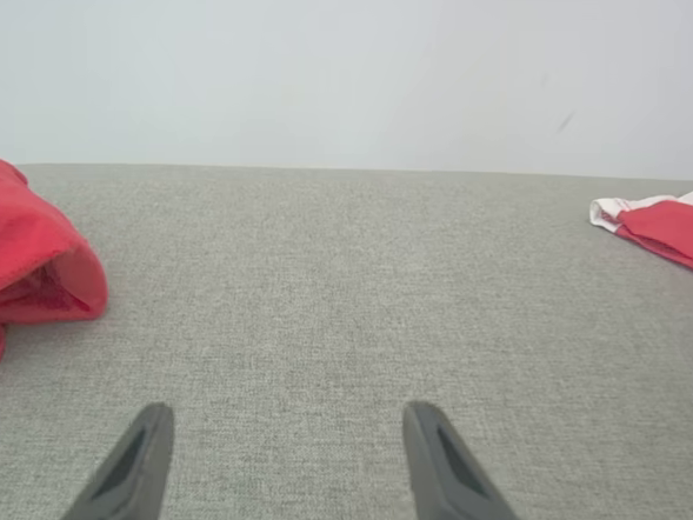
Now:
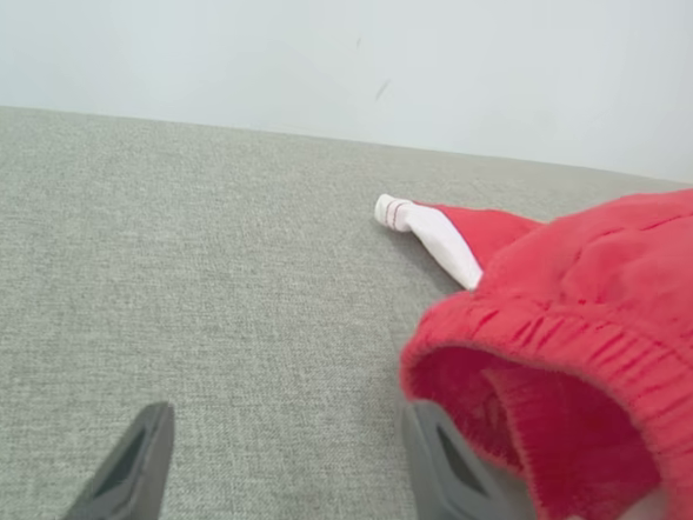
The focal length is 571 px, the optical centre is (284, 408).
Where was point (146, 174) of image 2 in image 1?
[383, 217]
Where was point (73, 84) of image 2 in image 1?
[278, 141]
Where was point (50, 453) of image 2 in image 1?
[369, 439]
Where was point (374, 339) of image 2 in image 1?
[620, 353]
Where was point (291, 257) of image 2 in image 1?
[528, 282]
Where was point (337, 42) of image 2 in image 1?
[521, 82]
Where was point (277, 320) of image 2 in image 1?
[529, 337]
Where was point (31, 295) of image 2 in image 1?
[324, 318]
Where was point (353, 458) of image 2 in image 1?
[621, 453]
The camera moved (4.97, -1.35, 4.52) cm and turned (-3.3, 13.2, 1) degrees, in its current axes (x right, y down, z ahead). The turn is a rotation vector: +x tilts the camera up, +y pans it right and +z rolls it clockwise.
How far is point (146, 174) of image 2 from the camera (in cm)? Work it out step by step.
Match in image 1: (383, 217)
Lens distortion: small
Corrected for the turn = (383, 217) rotated by (3.3, -13.2, -1) degrees = (247, 182)
Parallax in x = 247 − 146 = 101 px
Pixels from centre = 247 − 284 = -37 px
Depth = (focal length × move right − pixels from centre × move ahead) ÷ parallax = (571 × 4.97 − (-37) × 4.52) ÷ 101 = (2837.87 − (-167.24)) ÷ 101 = 3005.11 ÷ 101 = 29.8 cm
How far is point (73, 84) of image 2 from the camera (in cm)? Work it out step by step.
Match in image 1: (278, 141)
Lens distortion: too large to triangulate
Estimated depth ≈ 51.5 cm
